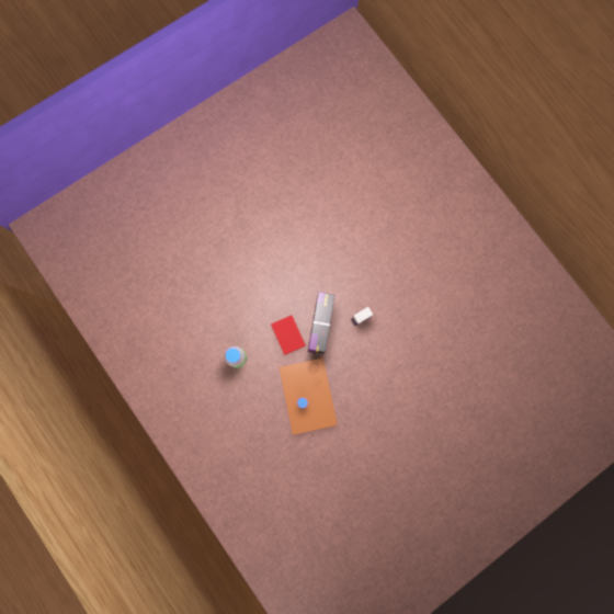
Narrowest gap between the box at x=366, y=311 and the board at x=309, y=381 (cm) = 10.3
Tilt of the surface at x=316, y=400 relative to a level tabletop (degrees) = 0
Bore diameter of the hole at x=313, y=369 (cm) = 2.5
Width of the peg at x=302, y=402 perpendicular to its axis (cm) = 2.1
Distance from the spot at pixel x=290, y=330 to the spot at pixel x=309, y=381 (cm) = 12.3
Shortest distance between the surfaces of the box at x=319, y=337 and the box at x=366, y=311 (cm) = 4.9
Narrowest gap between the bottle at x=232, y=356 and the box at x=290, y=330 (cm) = 7.8
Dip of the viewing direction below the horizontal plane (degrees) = 81
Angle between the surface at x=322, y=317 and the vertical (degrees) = 90
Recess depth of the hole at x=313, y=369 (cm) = 0.9
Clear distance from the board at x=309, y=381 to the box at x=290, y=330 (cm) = 2.4
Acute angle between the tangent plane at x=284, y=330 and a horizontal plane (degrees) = 0
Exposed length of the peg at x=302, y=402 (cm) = 3.5
